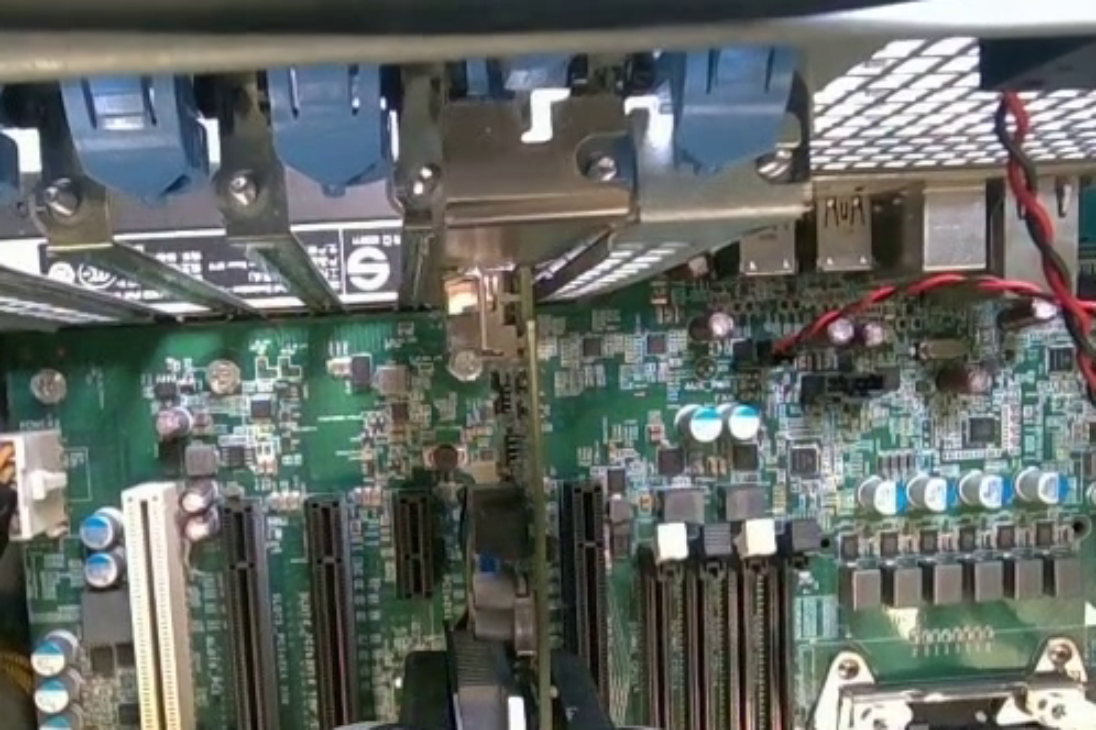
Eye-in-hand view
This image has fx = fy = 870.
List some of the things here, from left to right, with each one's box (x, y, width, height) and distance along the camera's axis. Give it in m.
- blue plastic clip: [62, 75, 147, 127]; 0.085 m
- blue plastic clip: [268, 66, 122, 130]; 0.085 m
- black memory slot: [392, 490, 44, 110]; 0.207 m
- black memory slot: [559, 479, 51, 229]; 0.207 m
- black memory slot: [638, 545, 49, 185]; 0.211 m
- blue plastic clip: [658, 48, 139, 124]; 0.086 m

